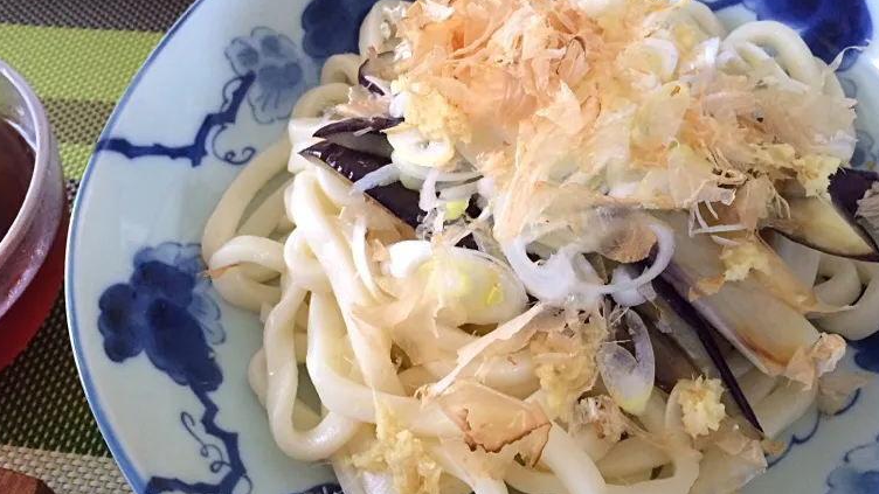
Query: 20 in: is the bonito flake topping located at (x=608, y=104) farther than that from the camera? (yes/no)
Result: no
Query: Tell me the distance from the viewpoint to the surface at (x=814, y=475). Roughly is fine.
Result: 29 cm
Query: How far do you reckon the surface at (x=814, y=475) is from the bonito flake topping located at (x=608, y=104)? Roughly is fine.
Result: 9 cm
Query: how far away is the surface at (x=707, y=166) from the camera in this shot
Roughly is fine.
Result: 29 cm
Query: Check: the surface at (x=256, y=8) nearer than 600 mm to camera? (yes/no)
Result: yes
